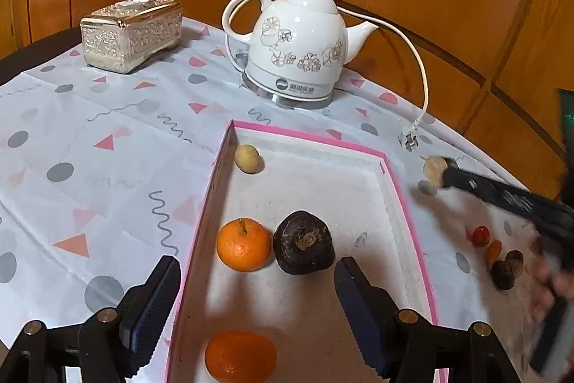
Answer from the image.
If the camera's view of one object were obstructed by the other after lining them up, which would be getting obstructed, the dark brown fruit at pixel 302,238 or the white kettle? The white kettle
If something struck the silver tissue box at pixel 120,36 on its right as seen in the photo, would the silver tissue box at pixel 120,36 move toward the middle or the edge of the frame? The edge
